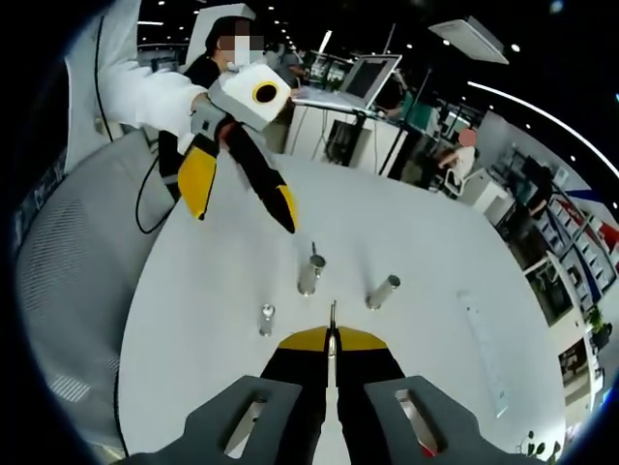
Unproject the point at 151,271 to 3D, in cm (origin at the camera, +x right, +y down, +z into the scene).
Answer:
(-24.4, 5.0, 21.3)

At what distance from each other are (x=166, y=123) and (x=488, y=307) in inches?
27.69

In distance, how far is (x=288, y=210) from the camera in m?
0.212

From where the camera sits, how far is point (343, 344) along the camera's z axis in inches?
3.49

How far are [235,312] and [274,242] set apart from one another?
132 mm

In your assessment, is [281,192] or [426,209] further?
[426,209]

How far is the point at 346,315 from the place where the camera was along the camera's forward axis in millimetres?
266

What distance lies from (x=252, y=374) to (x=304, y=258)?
188 mm

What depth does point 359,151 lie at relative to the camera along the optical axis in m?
2.048

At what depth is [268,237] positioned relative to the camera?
0.325 m

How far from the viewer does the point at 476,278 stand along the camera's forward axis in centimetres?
41.6

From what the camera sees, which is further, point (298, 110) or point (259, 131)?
point (298, 110)

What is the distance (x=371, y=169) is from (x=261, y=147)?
2102 millimetres

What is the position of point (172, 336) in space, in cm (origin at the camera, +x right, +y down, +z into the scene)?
(-17.6, 11.7, 17.2)

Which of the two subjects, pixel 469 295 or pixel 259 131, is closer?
pixel 259 131

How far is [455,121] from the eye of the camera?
3549 mm

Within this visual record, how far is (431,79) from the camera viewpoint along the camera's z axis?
117.7cm
